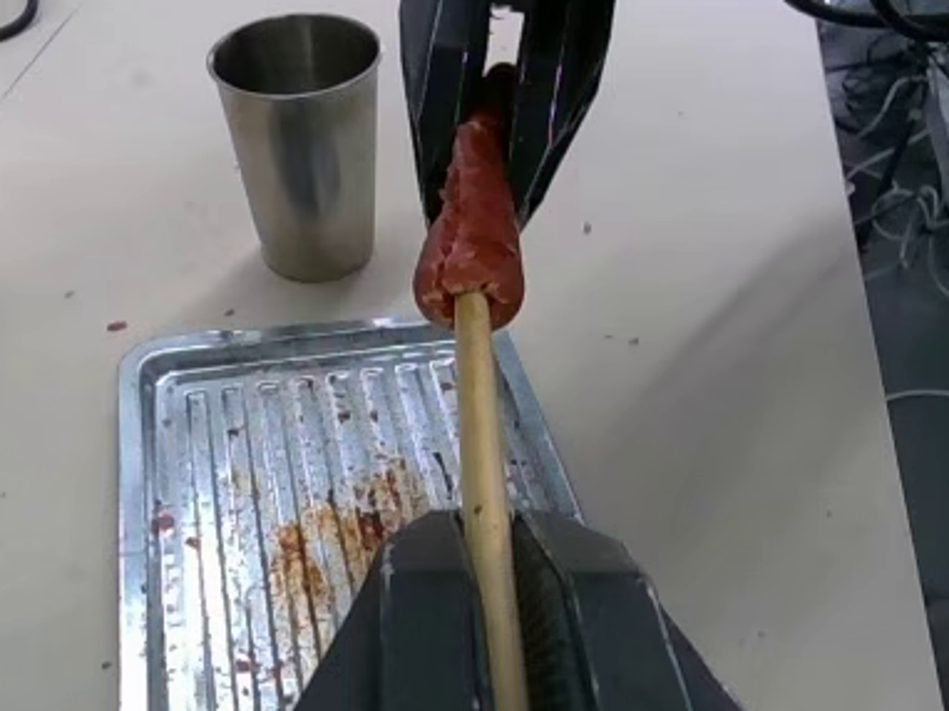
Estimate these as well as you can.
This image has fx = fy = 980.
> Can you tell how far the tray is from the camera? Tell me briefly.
25.7cm.
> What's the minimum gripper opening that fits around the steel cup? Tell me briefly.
Probably around 5.1cm.
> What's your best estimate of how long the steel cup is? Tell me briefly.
Best guess, 9.6cm.
